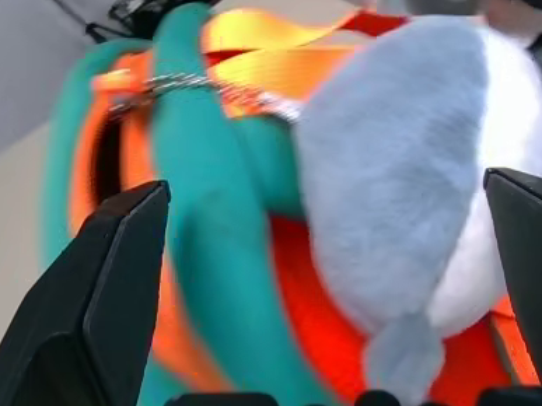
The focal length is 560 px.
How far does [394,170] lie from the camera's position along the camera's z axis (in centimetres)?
12.4

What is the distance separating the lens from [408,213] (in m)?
0.123

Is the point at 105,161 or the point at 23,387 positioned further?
the point at 105,161

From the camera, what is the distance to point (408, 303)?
122 mm

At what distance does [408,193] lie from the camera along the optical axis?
123 millimetres

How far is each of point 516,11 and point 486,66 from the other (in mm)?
81

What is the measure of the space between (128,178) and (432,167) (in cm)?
8.7

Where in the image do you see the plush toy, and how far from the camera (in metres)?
[427, 171], 0.122 metres

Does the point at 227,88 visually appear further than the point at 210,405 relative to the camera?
Yes

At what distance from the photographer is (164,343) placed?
0.143 m

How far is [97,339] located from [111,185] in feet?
0.298

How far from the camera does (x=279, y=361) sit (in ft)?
0.457

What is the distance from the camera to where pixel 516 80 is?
0.124 m

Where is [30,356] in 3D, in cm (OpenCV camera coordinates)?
(-3.2, 2.0, 7.6)

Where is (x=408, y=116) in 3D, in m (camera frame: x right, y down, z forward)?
(0.032, -0.020, 0.126)

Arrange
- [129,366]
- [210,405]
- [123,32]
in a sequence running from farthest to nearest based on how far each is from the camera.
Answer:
[123,32] > [129,366] > [210,405]

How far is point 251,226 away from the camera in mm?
145
